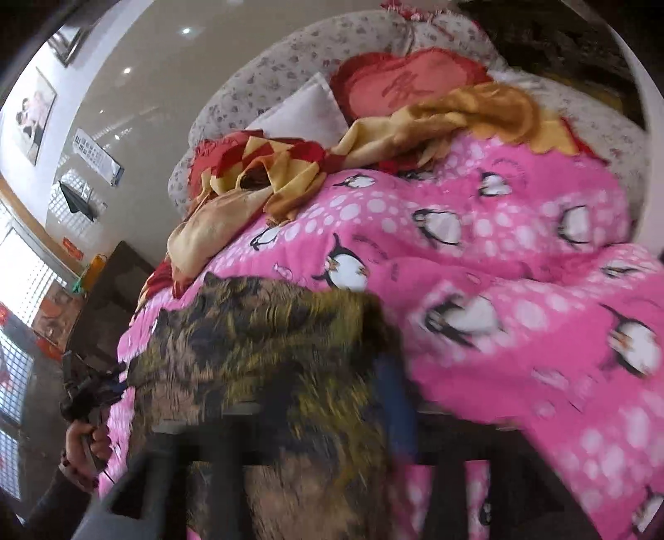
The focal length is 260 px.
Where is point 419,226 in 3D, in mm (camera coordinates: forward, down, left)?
(218, -62, -78)

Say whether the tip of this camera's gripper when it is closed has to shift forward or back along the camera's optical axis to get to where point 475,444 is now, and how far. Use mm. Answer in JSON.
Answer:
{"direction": "back", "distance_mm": 70}

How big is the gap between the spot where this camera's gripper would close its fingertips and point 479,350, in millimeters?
85

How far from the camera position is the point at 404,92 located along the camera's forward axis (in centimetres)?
45.8

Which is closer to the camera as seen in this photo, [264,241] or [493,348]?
[493,348]

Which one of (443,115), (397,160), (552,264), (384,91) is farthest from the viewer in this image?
(384,91)

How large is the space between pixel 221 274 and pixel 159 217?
1431 mm

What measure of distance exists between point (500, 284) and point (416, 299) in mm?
64

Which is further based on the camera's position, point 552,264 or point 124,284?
point 124,284

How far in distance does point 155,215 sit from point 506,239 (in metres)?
1.707

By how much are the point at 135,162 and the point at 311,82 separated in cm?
112.7

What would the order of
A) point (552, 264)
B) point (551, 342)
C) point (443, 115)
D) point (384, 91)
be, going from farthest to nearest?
1. point (384, 91)
2. point (443, 115)
3. point (552, 264)
4. point (551, 342)

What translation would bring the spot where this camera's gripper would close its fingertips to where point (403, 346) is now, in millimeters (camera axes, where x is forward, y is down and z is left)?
(37, -2, -46)

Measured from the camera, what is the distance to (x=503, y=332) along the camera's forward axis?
0.127 meters

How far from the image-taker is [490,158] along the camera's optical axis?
0.706 feet

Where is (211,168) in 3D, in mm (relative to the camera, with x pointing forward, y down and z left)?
(459, -273, 264)

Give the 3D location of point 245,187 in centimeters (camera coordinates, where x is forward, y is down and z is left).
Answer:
(33.7, -15.8, 12.9)

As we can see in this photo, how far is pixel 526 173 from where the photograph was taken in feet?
0.597

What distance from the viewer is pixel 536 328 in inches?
4.57

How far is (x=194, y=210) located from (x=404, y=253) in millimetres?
501

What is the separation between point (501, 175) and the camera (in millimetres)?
206

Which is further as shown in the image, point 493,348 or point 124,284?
point 124,284

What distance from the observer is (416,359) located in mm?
157

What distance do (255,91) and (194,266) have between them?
66.2 centimetres

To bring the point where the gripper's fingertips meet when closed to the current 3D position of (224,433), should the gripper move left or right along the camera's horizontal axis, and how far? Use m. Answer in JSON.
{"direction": "left", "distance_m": 0.035}

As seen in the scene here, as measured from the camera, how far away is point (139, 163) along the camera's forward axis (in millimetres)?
965

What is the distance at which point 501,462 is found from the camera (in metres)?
0.050
